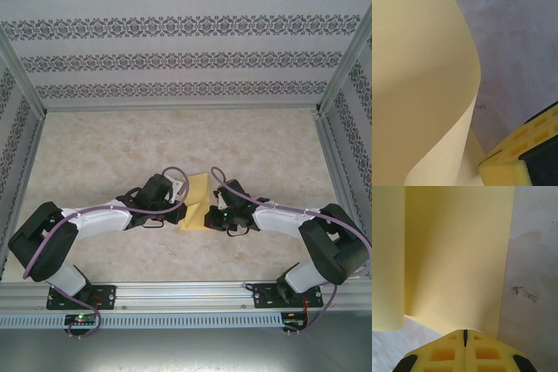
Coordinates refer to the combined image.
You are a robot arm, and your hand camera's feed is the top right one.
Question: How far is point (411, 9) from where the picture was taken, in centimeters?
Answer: 17.5 centimeters.

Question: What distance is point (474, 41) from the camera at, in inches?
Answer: 7.9 inches.

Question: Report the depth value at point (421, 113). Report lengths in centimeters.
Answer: 16.3 centimeters.

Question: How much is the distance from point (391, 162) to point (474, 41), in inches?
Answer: 3.8 inches.

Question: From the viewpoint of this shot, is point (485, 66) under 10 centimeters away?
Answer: No.

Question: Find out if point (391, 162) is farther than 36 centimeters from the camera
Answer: No.

